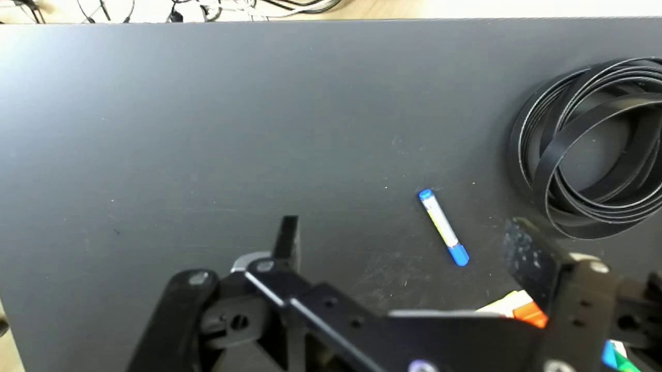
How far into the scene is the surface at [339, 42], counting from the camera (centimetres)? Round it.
Roughly 46 cm.
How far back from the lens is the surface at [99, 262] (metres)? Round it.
It's roughly 0.55 m from the lens.
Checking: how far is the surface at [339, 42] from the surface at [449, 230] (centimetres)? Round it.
Approximately 29 cm.
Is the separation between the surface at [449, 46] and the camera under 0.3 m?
no
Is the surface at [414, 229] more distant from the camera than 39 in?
no
